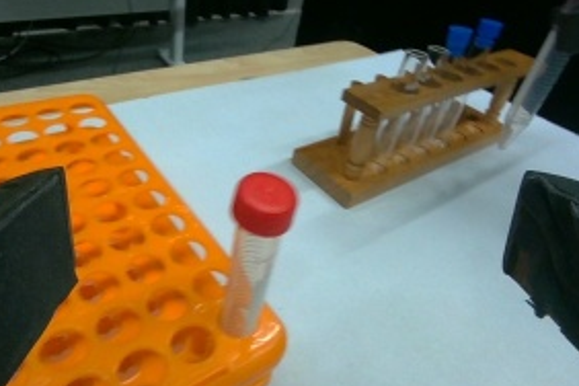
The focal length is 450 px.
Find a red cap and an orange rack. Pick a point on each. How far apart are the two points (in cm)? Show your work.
Red cap: pixel (265, 196), depth ≈ 14.2 cm
Orange rack: pixel (132, 354), depth ≈ 17.5 cm
Offset in the image plane ≈ 8.2 cm
Depth offset = 17.5 - 14.2 = 3.3 cm
Straight-line distance = sqrt(offset in the image plane^2 + depth offset^2) = sqrt(8.2^2 + 3.3^2) = 8.8 cm
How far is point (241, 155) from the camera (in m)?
0.380
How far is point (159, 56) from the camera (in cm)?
202.9
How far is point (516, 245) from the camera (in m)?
0.081
